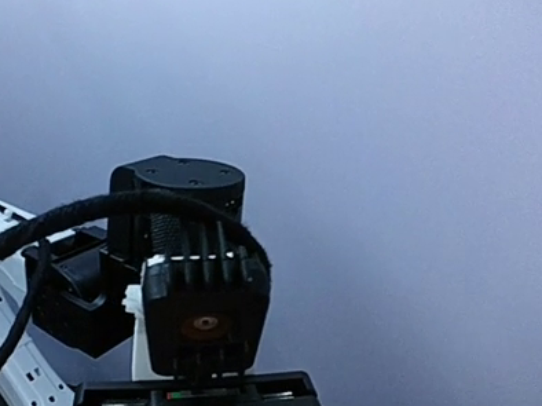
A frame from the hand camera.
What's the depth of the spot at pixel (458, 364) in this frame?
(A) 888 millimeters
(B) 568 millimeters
(B) 568 millimeters
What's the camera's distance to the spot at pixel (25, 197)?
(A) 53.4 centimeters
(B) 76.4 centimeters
(A) 53.4 centimeters
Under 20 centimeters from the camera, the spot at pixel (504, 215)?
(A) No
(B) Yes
(A) No
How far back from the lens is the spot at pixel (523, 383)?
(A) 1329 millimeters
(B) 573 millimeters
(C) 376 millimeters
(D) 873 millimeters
(B) 573 millimeters
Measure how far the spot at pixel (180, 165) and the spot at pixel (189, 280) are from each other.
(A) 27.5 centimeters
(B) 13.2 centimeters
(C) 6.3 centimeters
(B) 13.2 centimeters
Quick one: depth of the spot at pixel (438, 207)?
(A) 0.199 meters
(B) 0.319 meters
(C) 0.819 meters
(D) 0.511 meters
(D) 0.511 meters
